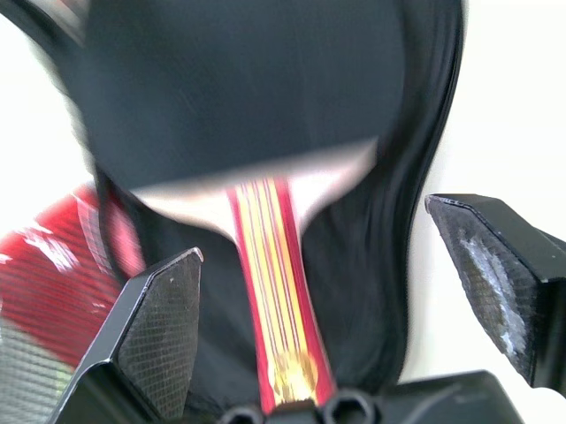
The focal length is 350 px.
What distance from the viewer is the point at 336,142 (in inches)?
6.01

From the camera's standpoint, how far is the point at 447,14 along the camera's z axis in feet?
0.510

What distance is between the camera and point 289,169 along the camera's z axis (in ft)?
0.481

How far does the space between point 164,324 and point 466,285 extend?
0.073 m

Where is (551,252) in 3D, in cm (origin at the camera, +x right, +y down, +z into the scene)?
(5.0, 0.8, 6.3)

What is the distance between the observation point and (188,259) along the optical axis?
0.333ft

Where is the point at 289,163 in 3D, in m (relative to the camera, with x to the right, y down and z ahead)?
(0.005, -0.020, 0.145)

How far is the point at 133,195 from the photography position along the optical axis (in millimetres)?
160

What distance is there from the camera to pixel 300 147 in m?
0.144

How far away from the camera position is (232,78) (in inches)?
5.53

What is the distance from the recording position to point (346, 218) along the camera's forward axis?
158mm

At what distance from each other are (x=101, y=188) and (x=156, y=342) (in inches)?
4.80

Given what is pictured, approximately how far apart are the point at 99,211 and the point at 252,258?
8.3 centimetres

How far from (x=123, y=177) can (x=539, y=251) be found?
157 mm

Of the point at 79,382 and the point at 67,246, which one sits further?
the point at 67,246

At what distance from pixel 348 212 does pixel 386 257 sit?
2.8 centimetres

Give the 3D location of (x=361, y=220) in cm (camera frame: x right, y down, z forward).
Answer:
(3.8, 0.4, 15.9)

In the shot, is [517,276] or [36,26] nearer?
[517,276]

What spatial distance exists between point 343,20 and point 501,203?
0.373 ft

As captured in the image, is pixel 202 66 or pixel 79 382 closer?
pixel 79 382

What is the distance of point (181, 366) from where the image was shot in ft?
0.265
